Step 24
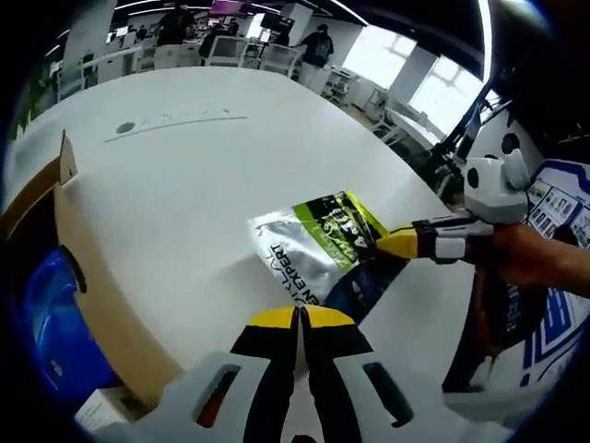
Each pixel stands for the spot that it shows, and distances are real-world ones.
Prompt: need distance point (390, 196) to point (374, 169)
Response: 0.083 metres

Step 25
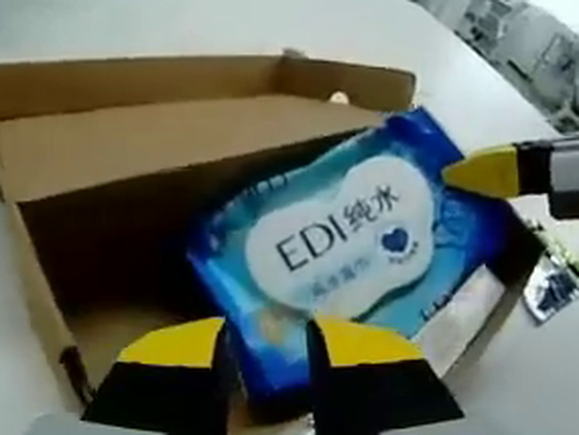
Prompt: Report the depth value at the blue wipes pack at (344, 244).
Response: 0.221 metres

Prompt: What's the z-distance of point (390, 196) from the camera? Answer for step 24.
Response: 0.349 metres

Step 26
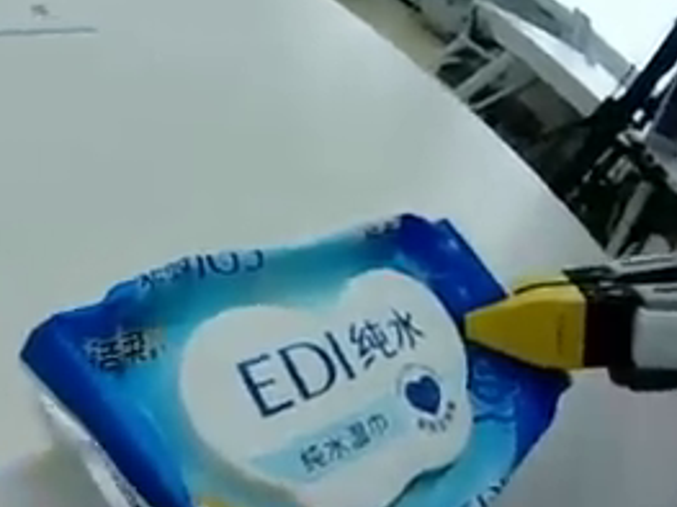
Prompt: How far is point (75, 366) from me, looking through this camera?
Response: 0.114 metres

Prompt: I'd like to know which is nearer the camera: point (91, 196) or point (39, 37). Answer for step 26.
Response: point (91, 196)

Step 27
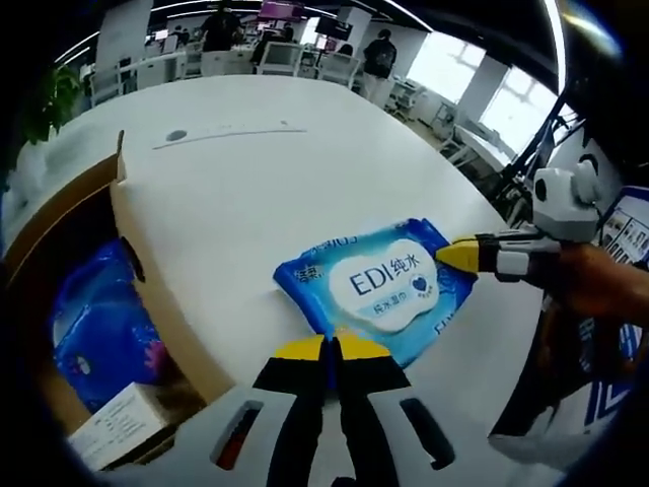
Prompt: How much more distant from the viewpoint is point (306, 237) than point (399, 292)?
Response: 0.054 metres

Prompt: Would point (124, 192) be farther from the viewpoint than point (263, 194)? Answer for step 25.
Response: no

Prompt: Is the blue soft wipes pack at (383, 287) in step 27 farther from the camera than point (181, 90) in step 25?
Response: no

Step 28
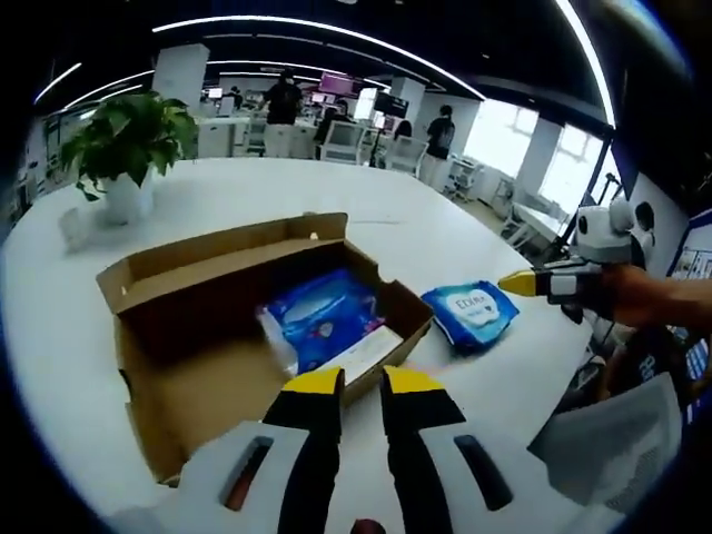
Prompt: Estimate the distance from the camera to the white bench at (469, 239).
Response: 0.677 metres

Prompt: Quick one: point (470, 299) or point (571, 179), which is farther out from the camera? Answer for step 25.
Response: point (470, 299)

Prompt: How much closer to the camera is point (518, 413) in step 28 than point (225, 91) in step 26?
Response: 0.160 metres

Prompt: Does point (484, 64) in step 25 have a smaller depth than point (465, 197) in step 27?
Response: no

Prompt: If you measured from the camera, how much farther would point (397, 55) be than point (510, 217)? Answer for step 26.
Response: 0.190 metres

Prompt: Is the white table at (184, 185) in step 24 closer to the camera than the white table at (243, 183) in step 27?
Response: yes

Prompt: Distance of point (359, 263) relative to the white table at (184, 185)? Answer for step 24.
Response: 0.206 metres

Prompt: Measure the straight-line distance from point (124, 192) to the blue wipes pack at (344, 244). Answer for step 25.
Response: 0.111 metres

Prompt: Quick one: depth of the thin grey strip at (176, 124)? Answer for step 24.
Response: 0.257 metres

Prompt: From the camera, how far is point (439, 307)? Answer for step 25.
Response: 0.219 metres

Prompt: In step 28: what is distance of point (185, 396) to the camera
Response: 0.159 metres

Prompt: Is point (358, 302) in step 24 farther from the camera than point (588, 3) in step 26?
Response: no

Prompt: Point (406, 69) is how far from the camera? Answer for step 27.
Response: 3.722 metres

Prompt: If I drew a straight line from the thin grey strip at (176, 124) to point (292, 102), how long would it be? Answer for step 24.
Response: 0.357 metres

